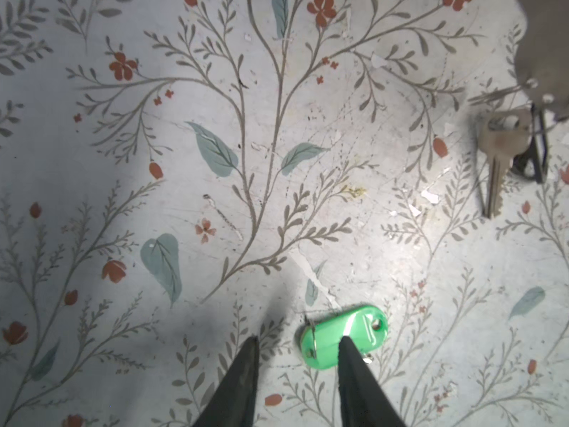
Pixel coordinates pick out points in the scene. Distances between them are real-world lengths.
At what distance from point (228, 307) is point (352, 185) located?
90 mm

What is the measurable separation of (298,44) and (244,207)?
3.38 inches

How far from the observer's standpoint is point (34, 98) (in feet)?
0.414

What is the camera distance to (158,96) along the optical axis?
12.7 cm

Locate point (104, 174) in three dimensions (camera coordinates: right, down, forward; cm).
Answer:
(-9.1, -1.9, 12.7)

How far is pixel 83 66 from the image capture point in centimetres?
12.6

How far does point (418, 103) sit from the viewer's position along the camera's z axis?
12.8cm

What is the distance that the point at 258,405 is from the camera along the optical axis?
13.0 centimetres

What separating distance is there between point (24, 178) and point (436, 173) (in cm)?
21.5

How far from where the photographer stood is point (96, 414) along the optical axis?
12.9 cm

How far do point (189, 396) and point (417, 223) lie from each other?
151 millimetres

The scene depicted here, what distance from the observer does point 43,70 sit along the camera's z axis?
12.6cm

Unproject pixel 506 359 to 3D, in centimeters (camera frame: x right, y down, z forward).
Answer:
(12.9, 7.9, 13.2)

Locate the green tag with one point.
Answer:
(357, 332)

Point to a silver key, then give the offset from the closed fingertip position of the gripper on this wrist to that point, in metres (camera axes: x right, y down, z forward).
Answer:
[496,159], offset (0.113, -0.079, 0.032)

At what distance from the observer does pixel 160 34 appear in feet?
0.414
